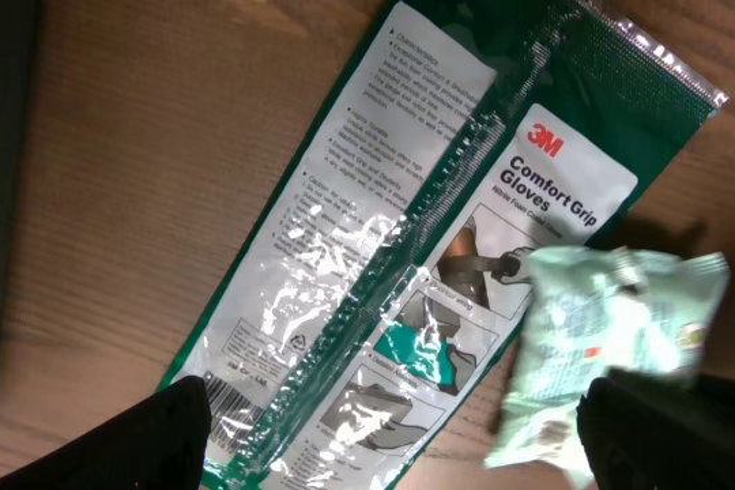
- Should I advise someone starting from the barcode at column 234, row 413 to search to the right in the image for the package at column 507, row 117?
- Yes
- If the package switched sides relative to the gripper, would it end up on the camera's left?
- Yes
